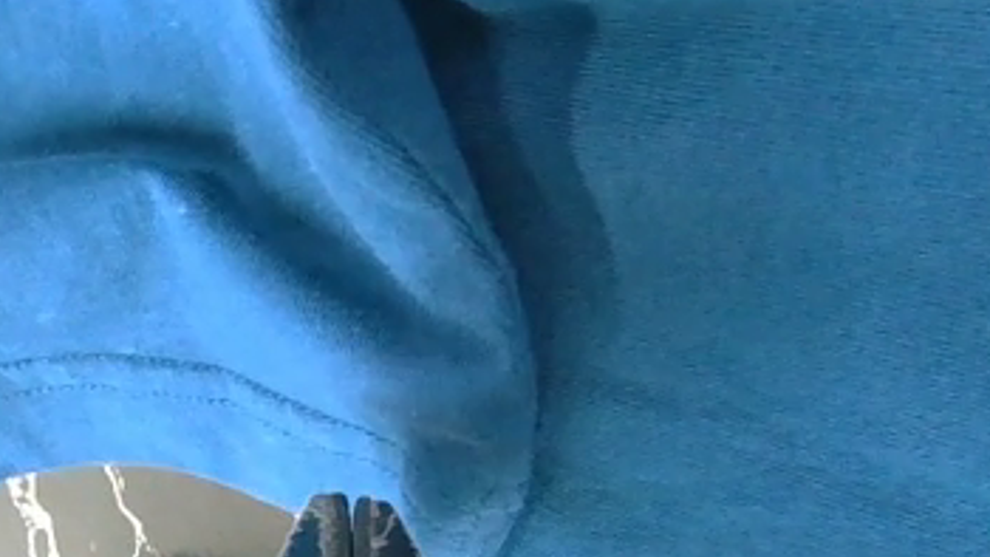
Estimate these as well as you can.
In this image, the blue cloth near (745, 236) sits on the gripper's right.
The approach-axis offset between the TCP and the blue cloth near (745, 236) is 1.2 centimetres.
